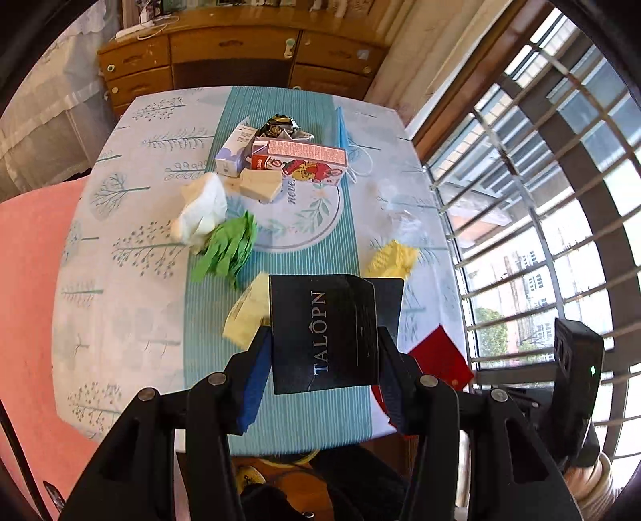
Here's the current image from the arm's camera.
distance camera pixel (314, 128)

The camera sees pixel (314, 128) at a depth of 16.2 inches.

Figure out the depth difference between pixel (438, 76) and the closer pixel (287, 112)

Pixel (438, 76) is farther from the camera than pixel (287, 112) by 2.9 inches.

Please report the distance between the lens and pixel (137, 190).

From the look of it, pixel (137, 190) is 11.3 inches from the camera.

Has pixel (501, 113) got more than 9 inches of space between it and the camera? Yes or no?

Yes

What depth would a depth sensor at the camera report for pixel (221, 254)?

In this image, the depth of pixel (221, 254) is roughly 9.8 inches.

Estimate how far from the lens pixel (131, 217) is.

Measured from the camera, pixel (131, 217) is 10.7 inches away.

